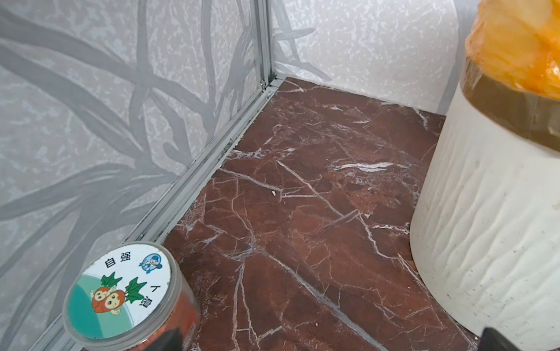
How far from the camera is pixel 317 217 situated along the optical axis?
0.406m

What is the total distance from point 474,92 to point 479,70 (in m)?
0.016

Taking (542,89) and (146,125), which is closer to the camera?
(542,89)

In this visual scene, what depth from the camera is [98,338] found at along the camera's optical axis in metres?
0.244

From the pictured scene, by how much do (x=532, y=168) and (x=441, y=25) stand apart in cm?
42.0

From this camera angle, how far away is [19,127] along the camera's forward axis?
1.040ft

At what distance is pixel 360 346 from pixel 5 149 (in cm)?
37.7

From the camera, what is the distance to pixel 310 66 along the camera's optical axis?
0.644m

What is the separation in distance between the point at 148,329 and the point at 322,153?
0.328 m

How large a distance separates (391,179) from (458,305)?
20.2 centimetres

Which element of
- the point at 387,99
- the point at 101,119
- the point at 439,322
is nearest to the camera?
the point at 439,322

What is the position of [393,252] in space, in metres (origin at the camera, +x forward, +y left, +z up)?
(0.364, -0.149, -0.093)

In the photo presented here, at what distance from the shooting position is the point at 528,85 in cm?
14.8

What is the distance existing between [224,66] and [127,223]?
0.297 meters

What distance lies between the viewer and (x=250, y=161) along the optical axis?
19.00 inches

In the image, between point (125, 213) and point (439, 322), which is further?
point (125, 213)

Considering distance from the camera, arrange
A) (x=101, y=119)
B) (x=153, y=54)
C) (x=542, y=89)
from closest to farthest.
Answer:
1. (x=542, y=89)
2. (x=101, y=119)
3. (x=153, y=54)

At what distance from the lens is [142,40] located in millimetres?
405

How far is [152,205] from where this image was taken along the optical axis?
49.3 cm

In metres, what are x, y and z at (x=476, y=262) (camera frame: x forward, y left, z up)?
(0.239, -0.175, -0.073)

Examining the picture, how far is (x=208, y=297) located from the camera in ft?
1.140

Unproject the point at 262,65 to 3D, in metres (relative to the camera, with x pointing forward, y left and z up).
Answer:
(0.665, 0.032, 0.224)

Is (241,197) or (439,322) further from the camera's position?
(241,197)
